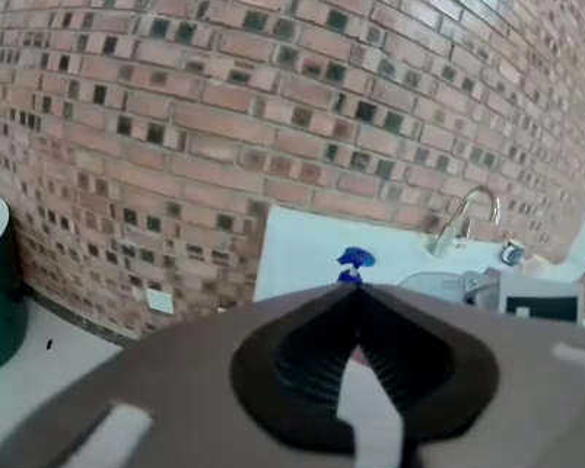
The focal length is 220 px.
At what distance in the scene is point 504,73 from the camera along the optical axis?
0.34 meters

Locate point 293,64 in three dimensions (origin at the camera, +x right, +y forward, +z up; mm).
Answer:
(-16, 395, 363)

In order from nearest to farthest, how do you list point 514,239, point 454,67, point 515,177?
point 454,67, point 515,177, point 514,239

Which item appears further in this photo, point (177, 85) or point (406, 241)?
point (406, 241)

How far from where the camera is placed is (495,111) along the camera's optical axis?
409 mm

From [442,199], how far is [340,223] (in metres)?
0.33

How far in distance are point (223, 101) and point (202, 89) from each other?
0.193 ft

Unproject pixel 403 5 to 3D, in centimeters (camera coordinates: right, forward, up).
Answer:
(23.2, 29.4, 53.8)

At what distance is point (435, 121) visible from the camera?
1.453 ft

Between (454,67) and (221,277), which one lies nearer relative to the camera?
(454,67)

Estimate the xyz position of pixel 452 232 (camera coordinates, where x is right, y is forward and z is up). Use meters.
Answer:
(0.460, 0.537, -0.016)

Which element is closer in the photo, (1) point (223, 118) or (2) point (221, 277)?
(1) point (223, 118)

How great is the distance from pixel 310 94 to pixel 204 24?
0.29 metres

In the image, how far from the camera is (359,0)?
304 mm

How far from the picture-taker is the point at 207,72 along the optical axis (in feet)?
1.34

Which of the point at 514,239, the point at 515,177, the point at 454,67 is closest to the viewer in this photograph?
the point at 454,67

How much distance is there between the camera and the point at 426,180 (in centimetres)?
53.1

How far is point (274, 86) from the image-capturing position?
42.2 centimetres

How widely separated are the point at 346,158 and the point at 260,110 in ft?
0.77

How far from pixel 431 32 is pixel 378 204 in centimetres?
49.4

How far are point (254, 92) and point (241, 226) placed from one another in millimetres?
336

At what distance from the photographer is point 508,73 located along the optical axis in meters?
0.34

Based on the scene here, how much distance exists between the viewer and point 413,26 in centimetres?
32.0
